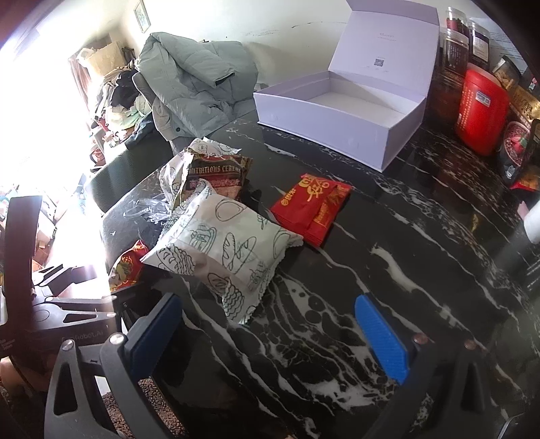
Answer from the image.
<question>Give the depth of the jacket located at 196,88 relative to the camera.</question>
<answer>Close to 64.5 cm.</answer>
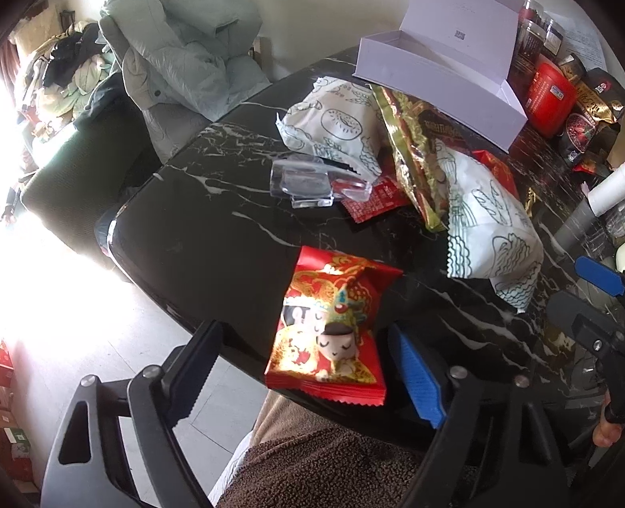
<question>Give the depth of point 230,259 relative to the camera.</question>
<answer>Close to 13.5 cm.</answer>
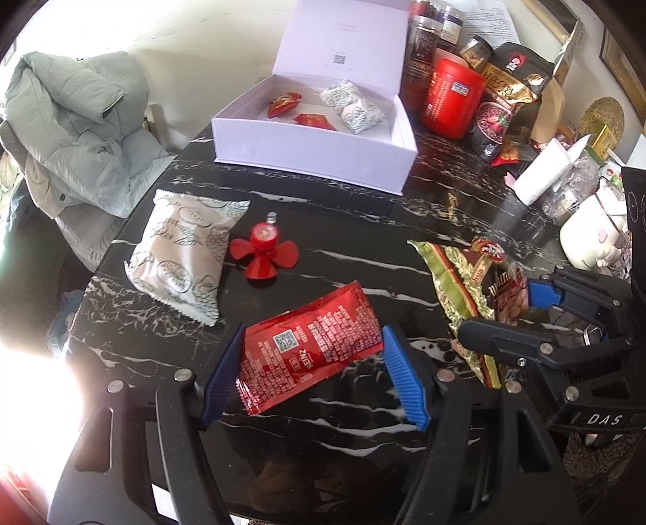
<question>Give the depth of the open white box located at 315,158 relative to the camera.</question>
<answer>Close to 24.8 cm.</answer>
